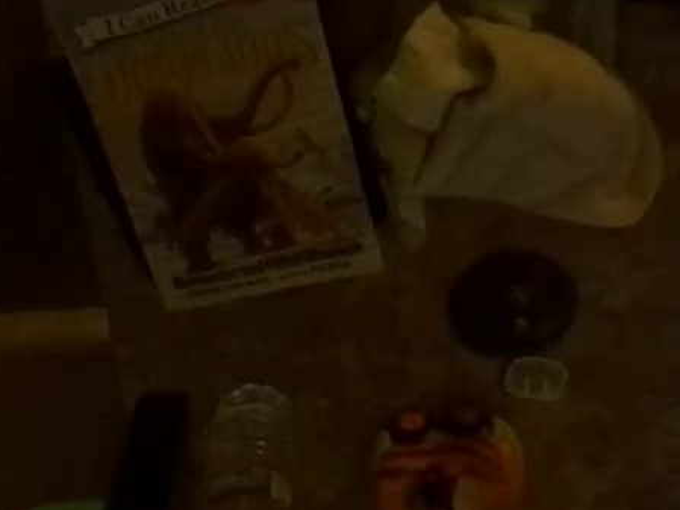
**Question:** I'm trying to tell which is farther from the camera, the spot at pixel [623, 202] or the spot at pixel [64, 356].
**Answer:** the spot at pixel [64, 356]

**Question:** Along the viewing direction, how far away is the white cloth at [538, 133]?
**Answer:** 696mm

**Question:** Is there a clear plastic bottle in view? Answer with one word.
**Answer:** Yes

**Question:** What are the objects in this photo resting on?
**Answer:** They are on a dark, brownish flat surface in a dimly lit place.

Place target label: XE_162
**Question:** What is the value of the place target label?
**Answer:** XE_162

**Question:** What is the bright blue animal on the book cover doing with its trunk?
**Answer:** The animal is brown, not blue; its trunk is raised.

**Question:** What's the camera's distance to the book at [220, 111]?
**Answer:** 679mm

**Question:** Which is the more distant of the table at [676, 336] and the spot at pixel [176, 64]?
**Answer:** the table at [676, 336]

